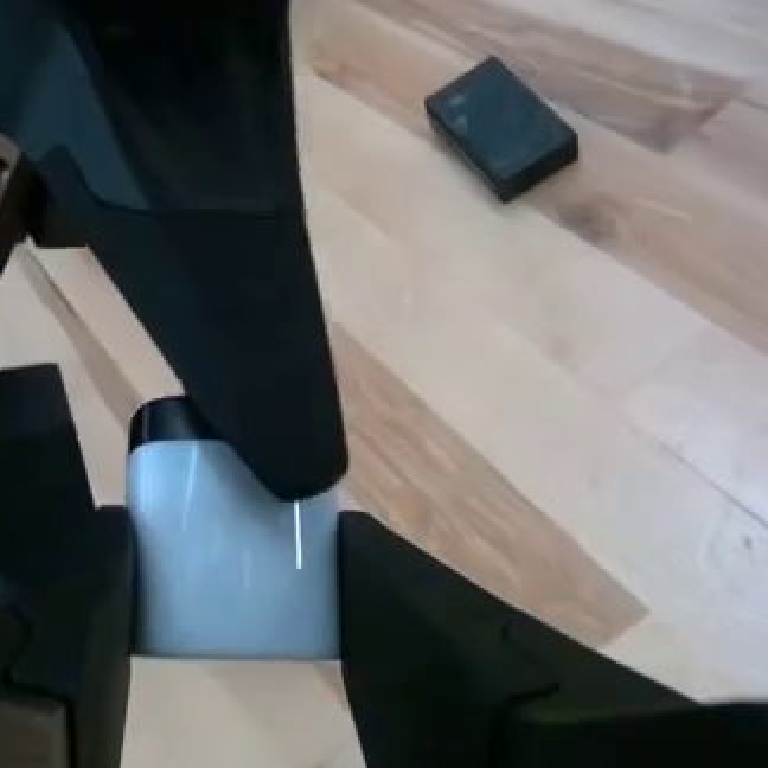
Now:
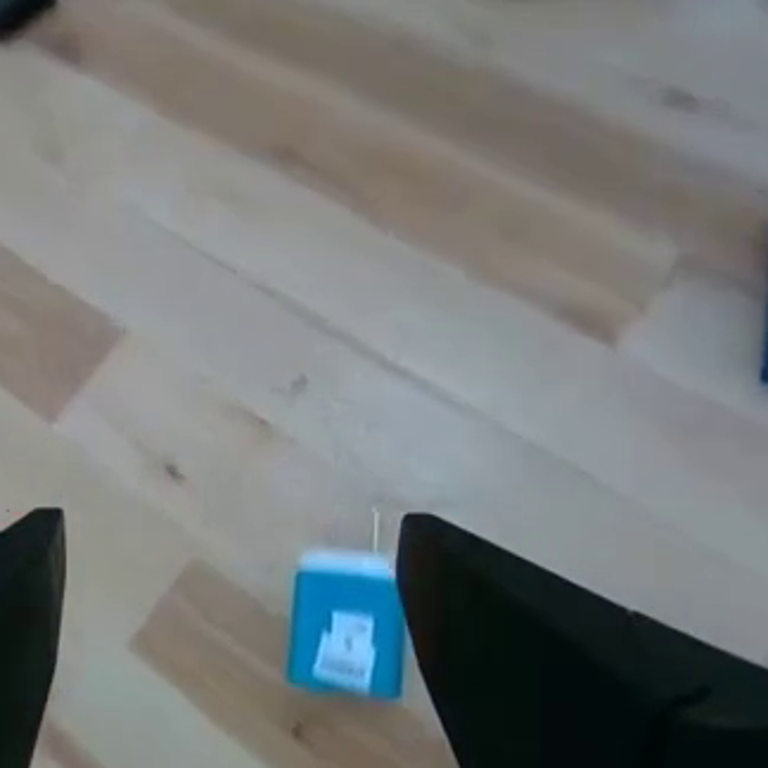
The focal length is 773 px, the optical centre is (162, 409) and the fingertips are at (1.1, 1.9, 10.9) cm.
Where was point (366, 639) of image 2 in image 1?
out of view
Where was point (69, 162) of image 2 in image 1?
[582, 365]
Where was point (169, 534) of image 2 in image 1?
out of view
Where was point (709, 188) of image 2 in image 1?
out of view
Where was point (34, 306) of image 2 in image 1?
[520, 544]
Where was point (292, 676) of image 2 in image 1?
out of view
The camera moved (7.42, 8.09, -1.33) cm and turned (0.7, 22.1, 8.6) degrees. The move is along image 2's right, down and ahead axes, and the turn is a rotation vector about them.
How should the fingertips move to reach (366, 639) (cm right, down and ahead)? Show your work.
In image 1: out of view, so can't triangulate
Depth: about 21.2 cm
Right of the camera = (x - centre x) * depth / focal length = (366 - 162) * 21.2 / 773 = 5.6 cm
Down from the camera = (y - centre y) * depth / focal length = (639 - 409) * 21.2 / 773 = 6.3 cm
From the fingertips = (right, down, depth) - fingertips = (5.6, 6.3, 21.2) - (1.1, 1.9, 10.9) = (4.5, 4.4, 10.3) cm
If I closed now, would that point be between the fingertips? no
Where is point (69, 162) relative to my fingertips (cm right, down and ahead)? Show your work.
In image 1: (582, 365)
Lens distortion: small
Without the rotation = (582, 365) rotated by (-0.7, -22.1, -8.6) degrees = (241, 345)
Shift in y = 345 - 162 = 183 px
Pixels from centre = 345 - 409 = -64 px
Depth = (focal length * move down - pixels from centre * move ahead) / shift = (773 * 8.09 - (-64) * (-1.33)) / 183 = (6253.57 - 85.12) / 183 = 6168.45 / 183 = 33.7 cm
Right of the camera = (x - centre x) * depth / focal length = (69 - 162) * 33.7 / 773 = -4.1 cm
Down from the camera = (y - centre y) * depth / focal length = (162 - 409) * 33.7 / 773 = -10.8 cm
From the fingertips = (right, down, depth) - fingertips = (-4.1, -10.8, 33.7) - (1.1, 1.9, 10.9) = (-5.2, -12.7, 22.8) cm
If I closed now, would that point be between the fingertips? no
